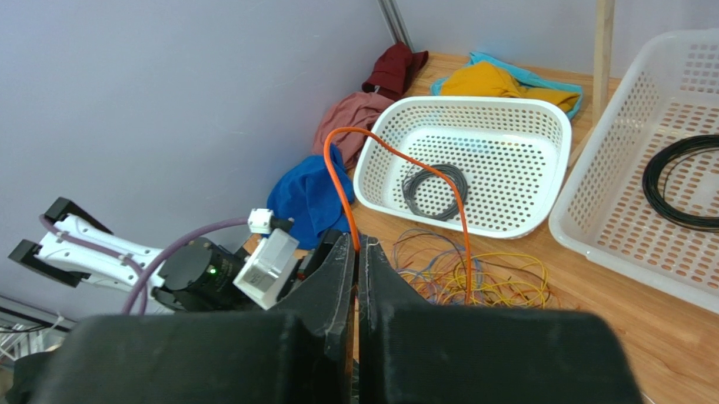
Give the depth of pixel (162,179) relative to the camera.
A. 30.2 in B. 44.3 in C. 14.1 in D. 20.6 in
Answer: A.
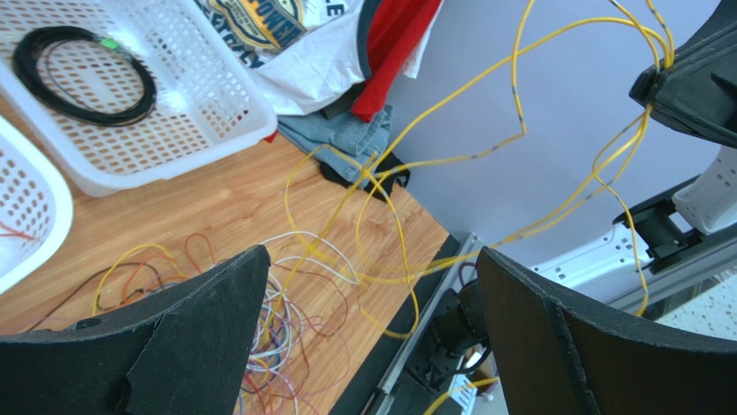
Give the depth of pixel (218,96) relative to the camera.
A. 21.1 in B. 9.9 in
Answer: A.
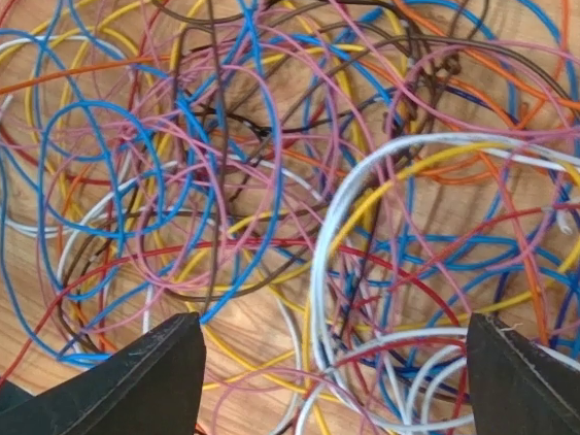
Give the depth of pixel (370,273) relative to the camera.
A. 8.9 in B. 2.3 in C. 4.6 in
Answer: A.
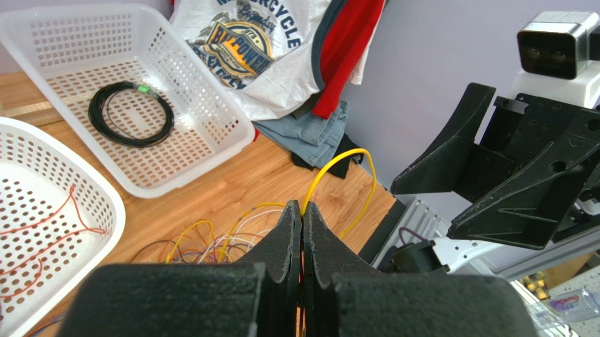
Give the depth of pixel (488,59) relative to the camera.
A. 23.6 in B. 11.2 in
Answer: A.
